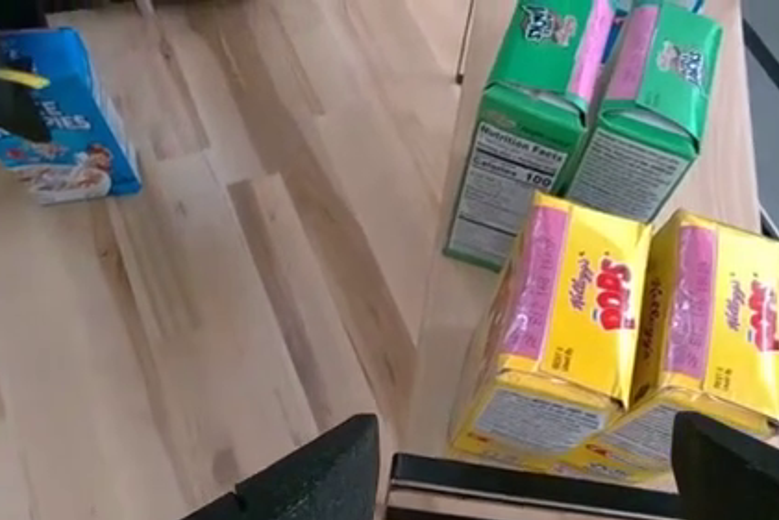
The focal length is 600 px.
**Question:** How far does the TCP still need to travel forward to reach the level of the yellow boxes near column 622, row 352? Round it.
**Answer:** about 7 centimetres

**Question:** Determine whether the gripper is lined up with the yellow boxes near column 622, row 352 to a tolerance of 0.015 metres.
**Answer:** no

